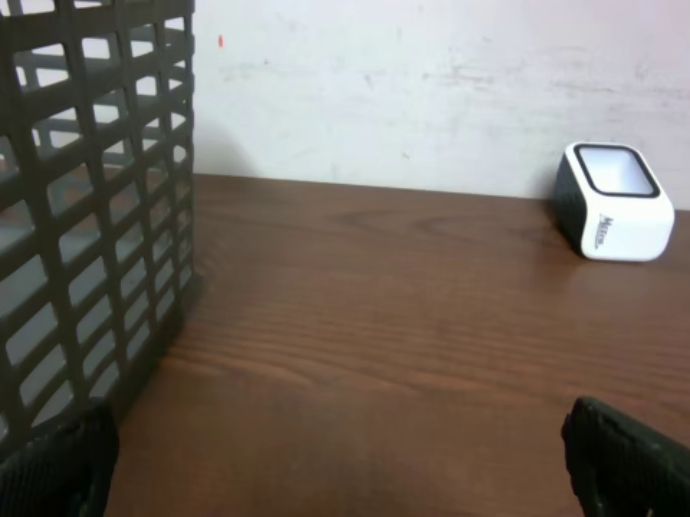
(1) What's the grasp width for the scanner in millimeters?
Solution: 118
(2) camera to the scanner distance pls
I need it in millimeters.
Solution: 443
